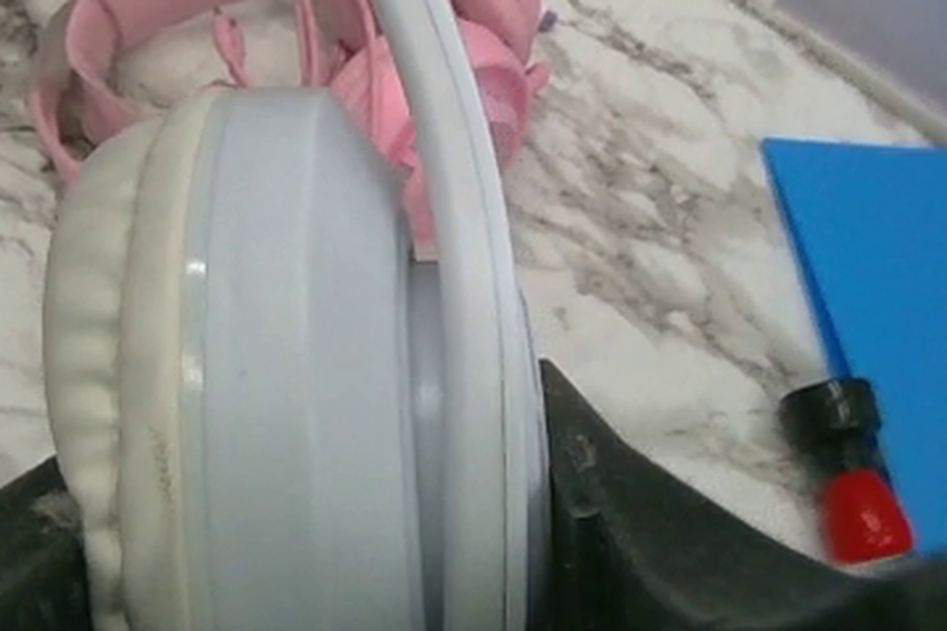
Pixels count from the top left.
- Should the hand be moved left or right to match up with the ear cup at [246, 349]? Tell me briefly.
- To grasp the ear cup at [246, 349], the jaws have to slide left.
